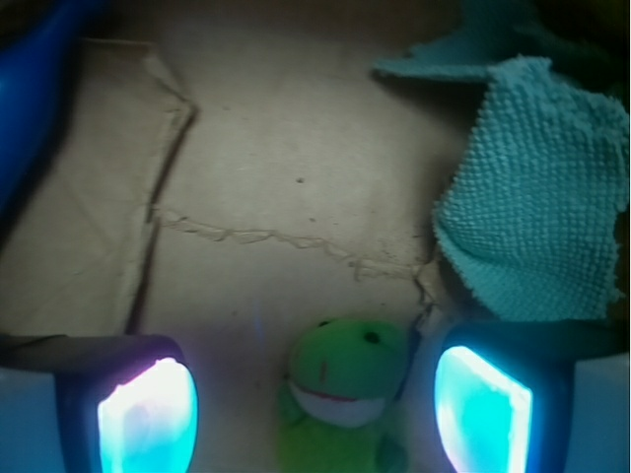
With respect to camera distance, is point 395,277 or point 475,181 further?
point 395,277

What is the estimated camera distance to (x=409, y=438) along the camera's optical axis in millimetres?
127

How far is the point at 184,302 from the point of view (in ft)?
0.419

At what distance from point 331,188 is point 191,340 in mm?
83

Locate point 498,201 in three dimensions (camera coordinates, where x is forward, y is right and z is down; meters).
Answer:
(0.094, 0.059, -0.012)

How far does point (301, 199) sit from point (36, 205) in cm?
10.9

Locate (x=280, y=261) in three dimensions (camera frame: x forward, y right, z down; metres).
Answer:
(0.132, -0.008, 0.008)

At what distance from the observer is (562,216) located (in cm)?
8.7

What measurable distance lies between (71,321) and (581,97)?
18.3 centimetres

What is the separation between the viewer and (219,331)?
128 millimetres

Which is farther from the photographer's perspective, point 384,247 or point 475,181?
point 384,247

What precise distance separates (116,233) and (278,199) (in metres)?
0.066

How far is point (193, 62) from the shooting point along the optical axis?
13.5 centimetres

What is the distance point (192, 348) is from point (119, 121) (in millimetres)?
97

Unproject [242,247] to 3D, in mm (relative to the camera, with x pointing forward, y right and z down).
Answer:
(131, -23, 3)

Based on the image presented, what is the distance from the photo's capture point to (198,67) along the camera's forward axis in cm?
13.5

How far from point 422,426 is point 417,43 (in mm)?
164

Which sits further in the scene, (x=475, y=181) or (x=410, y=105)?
(x=410, y=105)

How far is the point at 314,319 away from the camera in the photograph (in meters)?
0.131

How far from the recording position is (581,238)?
86mm

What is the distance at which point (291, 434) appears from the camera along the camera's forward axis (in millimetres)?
117
